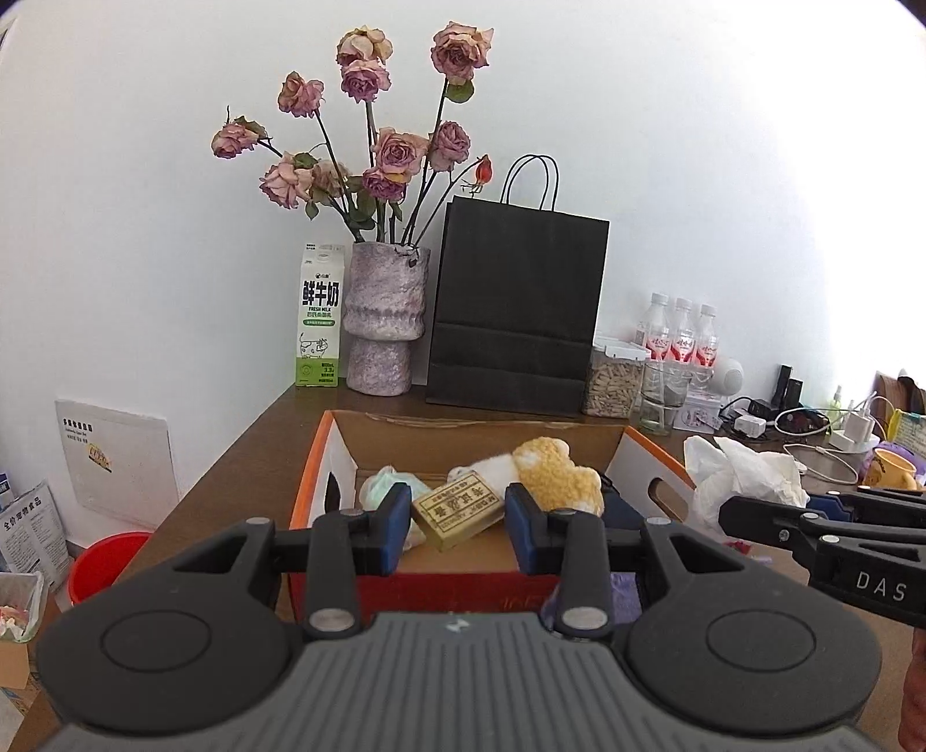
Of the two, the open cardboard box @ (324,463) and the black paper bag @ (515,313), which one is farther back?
Between the open cardboard box @ (324,463) and the black paper bag @ (515,313), the more distant from the lens is the black paper bag.
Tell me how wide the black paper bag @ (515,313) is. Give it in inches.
Side to side, the width of the black paper bag @ (515,313) is about 10.1 inches.
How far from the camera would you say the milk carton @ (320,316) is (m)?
Along the camera's viewing axis, the milk carton @ (320,316) is 0.661 metres out.
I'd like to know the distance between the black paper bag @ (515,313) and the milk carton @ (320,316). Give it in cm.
A string stretched from the black paper bag @ (515,313) to the milk carton @ (320,316) would measure 31.0 centimetres.
